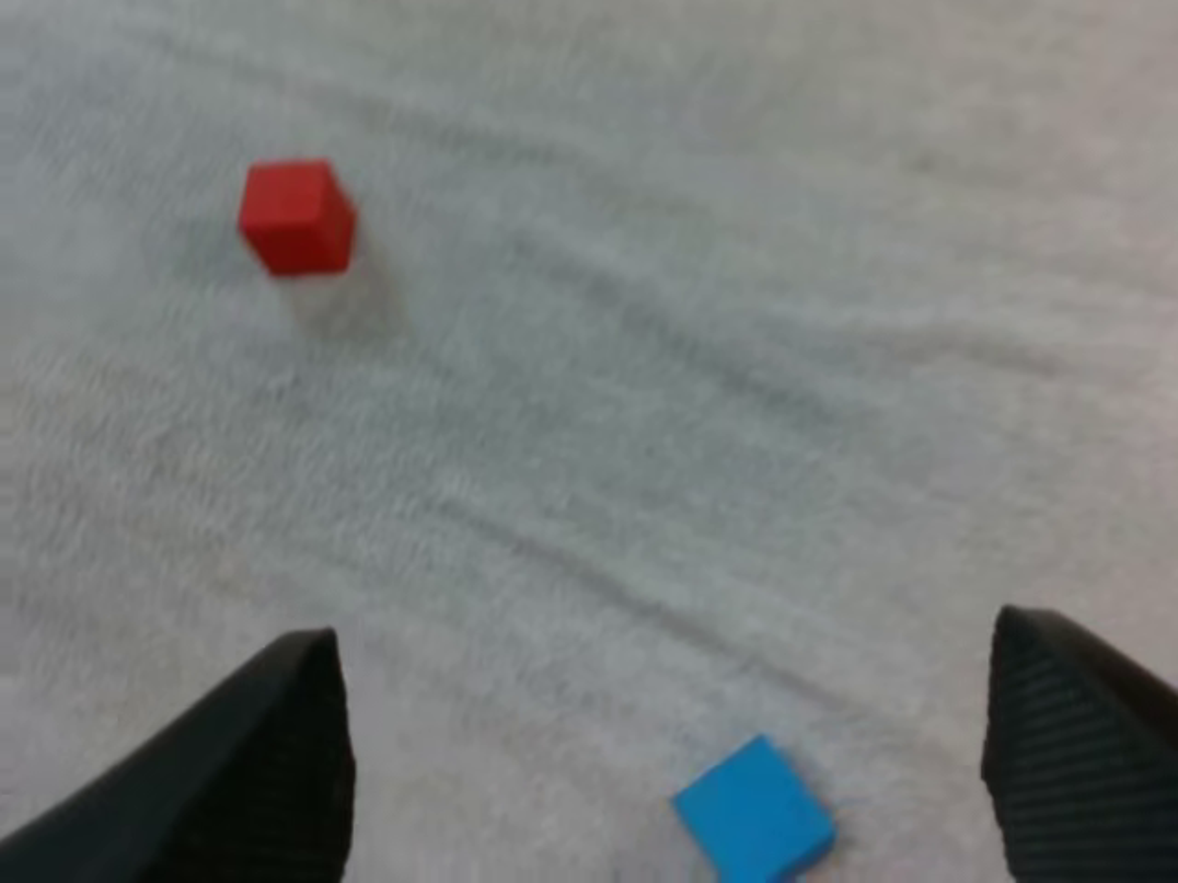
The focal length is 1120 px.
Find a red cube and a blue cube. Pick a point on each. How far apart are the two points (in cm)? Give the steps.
Red cube: pixel (297, 219), depth: about 52.6 cm
Blue cube: pixel (750, 814), depth: about 37.7 cm
Difference across the image: about 30.0 cm
Depth difference = 52.6 - 37.7 = 14.9 cm
Total distance = sqrt(difference across the image^2 + depth difference^2) = sqrt(30.0^2 + 14.9^2) = 33.5 cm
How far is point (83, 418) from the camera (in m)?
0.534
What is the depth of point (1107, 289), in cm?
49.3
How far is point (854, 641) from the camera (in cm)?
43.6
